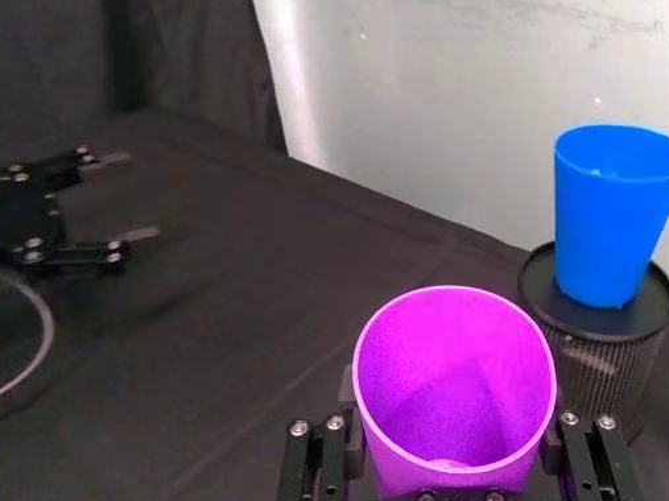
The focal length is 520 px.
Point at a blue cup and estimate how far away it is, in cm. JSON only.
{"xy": [601, 186], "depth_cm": 23.1}
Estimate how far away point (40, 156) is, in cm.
66.7
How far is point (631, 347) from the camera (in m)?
0.257
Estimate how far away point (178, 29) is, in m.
0.830
